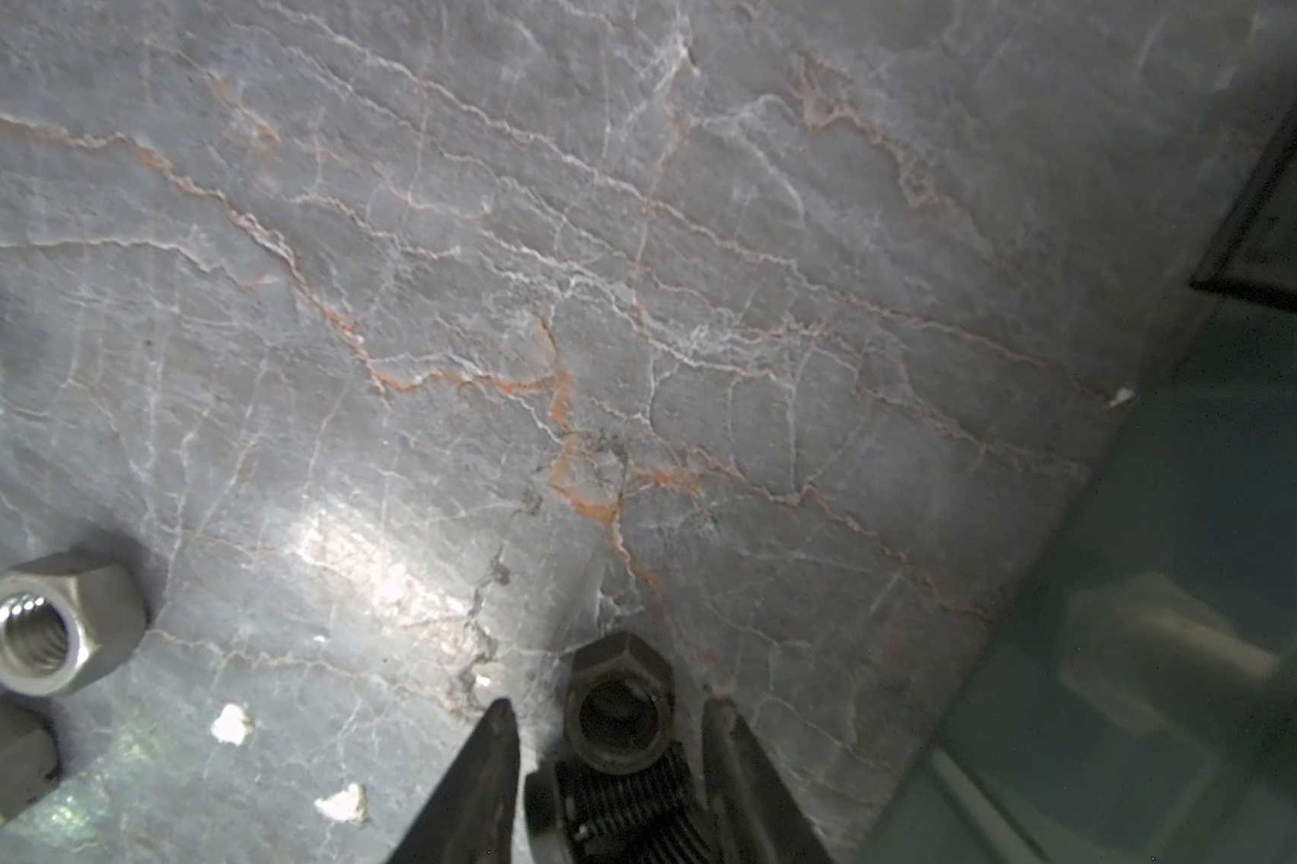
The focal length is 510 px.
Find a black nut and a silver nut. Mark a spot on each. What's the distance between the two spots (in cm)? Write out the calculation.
Black nut: pixel (621, 677), depth ≈ 9.8 cm
Silver nut: pixel (61, 617), depth ≈ 10.6 cm
Difference in the image plane ≈ 11.6 cm
Depth difference = 10.6 − 9.8 = 0.8 cm
Distance = √(difference in the image plane² + depth difference²) = √(11.6² + 0.8²) = 11.6 cm
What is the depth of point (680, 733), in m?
0.11
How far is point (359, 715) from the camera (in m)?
0.11
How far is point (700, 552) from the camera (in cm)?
10.3
